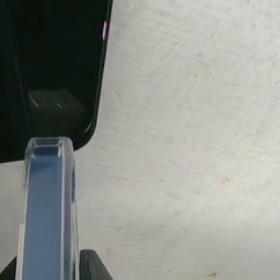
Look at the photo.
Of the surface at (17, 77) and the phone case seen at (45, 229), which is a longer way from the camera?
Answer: Of the two, the surface at (17, 77) and the phone case seen at (45, 229), the farther is the surface at (17, 77).
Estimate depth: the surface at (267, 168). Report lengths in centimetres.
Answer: The surface at (267, 168) lies at roughly 25.6 centimetres from the camera.
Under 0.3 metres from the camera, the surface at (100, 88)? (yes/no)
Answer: Yes
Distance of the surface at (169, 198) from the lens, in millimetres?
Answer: The surface at (169, 198) is at a depth of 242 millimetres.
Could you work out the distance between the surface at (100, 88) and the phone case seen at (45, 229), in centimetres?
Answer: The surface at (100, 88) and the phone case seen at (45, 229) are 8.0 centimetres apart.
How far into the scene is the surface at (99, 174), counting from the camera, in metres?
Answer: From the lens, the surface at (99, 174) is about 0.209 metres away.
